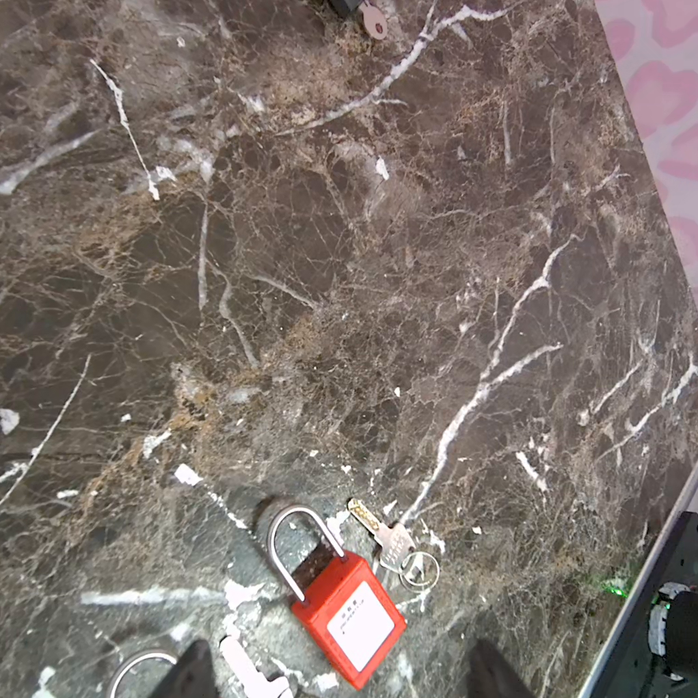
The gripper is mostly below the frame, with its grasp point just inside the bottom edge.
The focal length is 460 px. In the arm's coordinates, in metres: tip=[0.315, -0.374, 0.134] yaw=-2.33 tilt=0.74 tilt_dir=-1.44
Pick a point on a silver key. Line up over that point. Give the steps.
Silver key: at (264, 693)
Where the gripper would land: (188, 551)
Offset right in the picture ~ 0.035 m
Offset up in the picture ~ -0.065 m
Picture right, in the arm's axes = (cos(yaw), sin(yaw)) = (cos(-2.33), sin(-2.33)) = (-0.688, -0.725)
Picture up, in the arm's axes = (-sin(yaw), cos(yaw)) = (0.725, -0.688)
Move = offset right * picture right + offset up * picture up = 0.035 * (-0.688, -0.725) + (-0.065) * (0.725, -0.688) = (-0.071, 0.019) m
New position = tip + move = (0.315, -0.374) + (-0.071, 0.019) = (0.244, -0.355) m
Length of the move = sqrt((-0.071)**2 + 0.019**2) = 0.073 m
Already lined up (within 0.02 m)? 0.073 >= 0.02, so no
